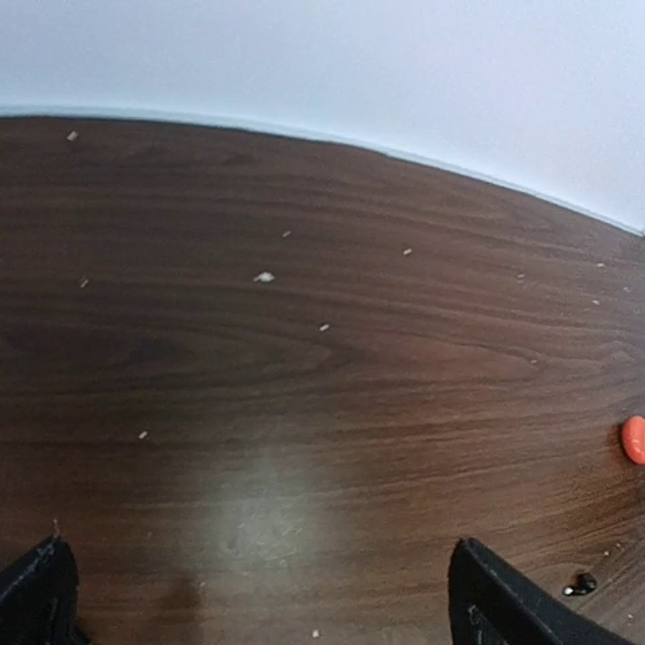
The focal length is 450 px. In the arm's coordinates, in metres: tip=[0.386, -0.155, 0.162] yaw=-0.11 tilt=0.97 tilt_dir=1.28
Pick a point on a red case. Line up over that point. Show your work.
Red case: at (638, 440)
Spot straight below the gripper: (189, 570)
Offset right in the image ~ 0.420 m
Offset up in the image ~ 0.079 m
Image right, in the arm's axes = (cos(yaw), sin(yaw)) = (cos(-0.11), sin(-0.11)) = (0.994, -0.110)
Image up, in the arm's axes = (-sin(yaw), cos(yaw)) = (0.110, 0.994)
Move = offset right * image right + offset up * image up = 0.420 * (0.994, -0.110) + 0.079 * (0.110, 0.994) = (0.426, 0.032) m
Target = tip + move = (0.386, -0.155) + (0.426, 0.032) = (0.812, -0.123) m
Length of the move = sqrt(0.426**2 + 0.032**2) = 0.427 m
Lined up before the move (within 0.02 m)? 0.427 >= 0.02, so no
